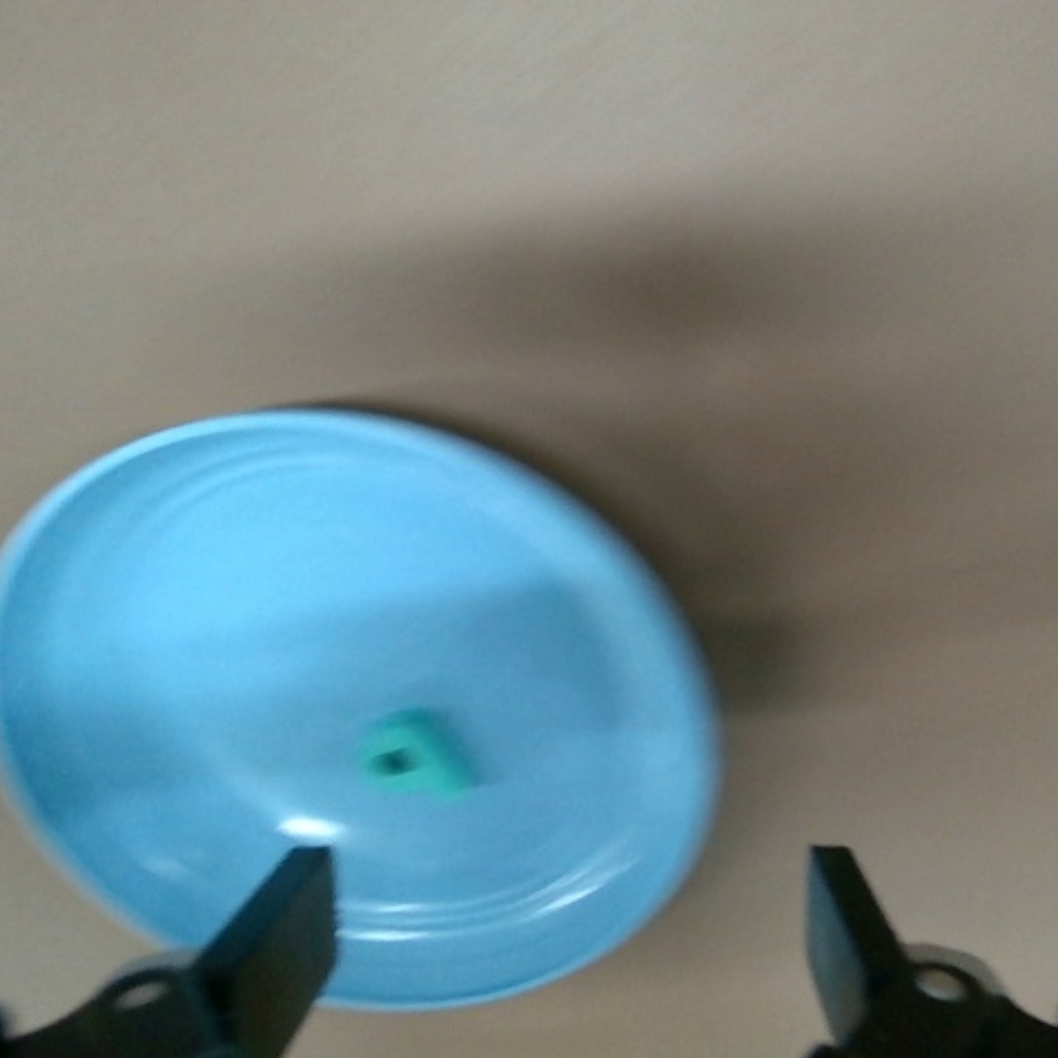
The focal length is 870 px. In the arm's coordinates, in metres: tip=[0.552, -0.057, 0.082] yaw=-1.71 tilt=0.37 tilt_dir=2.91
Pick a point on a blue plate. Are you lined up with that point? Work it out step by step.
Blue plate: pixel (157, 557)
Where the gripper would land: (599, 640)
Error right in the picture ≈ -0.118 m
Error up in the picture ≈ 0.026 m
Picture right, in the arm's axes = (cos(yaw), sin(yaw)) = (cos(-1.71), sin(-1.71)) = (-0.139, -0.990)
Picture up, in the arm's axes = (-sin(yaw), cos(yaw)) = (0.990, -0.139)
Move = error right * picture right + error up * picture up = -0.118 * (-0.139, -0.990) + 0.026 * (0.990, -0.139) = (0.042, 0.113) m
New position = tip + move = (0.552, -0.057) + (0.042, 0.113) = (0.594, 0.056) m
Distance to move = sqrt(0.042^2 + 0.113^2) = 0.121 m
Lined up (within 0.02 m)? 0.121 >= 0.02, so no
